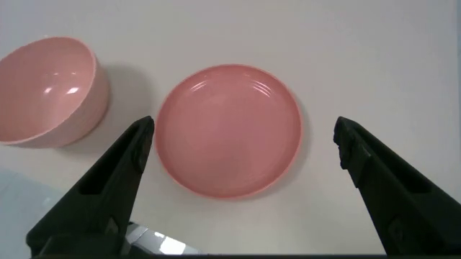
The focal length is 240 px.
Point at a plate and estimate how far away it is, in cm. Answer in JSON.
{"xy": [227, 129], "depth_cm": 28.6}
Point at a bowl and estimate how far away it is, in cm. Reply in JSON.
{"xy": [47, 91], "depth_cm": 32.2}
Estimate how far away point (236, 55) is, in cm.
32.8
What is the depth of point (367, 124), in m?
0.262
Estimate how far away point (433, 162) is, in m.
0.236
